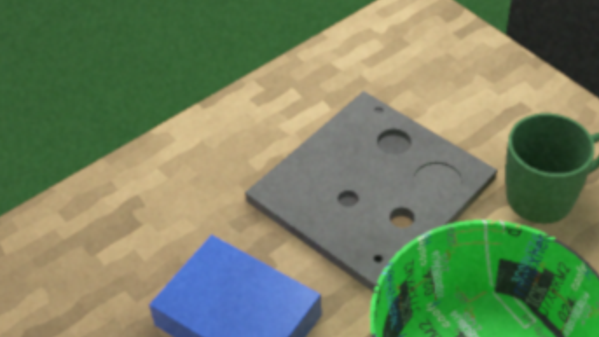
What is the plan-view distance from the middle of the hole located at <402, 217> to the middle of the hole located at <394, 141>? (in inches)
4.1 inches.
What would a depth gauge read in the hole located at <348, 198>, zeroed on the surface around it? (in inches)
0.4 inches.
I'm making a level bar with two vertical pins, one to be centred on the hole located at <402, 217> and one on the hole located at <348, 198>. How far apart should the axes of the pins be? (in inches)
2.4 inches.
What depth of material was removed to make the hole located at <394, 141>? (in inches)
0.5 inches.
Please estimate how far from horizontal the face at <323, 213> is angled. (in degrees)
0°.
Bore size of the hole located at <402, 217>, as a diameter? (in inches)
1.0 inches.
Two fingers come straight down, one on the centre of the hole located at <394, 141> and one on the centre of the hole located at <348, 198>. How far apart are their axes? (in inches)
3.7 inches.
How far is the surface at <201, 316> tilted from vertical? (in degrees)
90°.
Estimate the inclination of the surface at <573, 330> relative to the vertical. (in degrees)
15°.
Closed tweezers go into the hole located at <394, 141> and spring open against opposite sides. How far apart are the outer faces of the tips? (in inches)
1.5 inches.
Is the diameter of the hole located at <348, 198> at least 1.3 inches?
No.
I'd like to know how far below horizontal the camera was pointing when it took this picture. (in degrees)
50°.
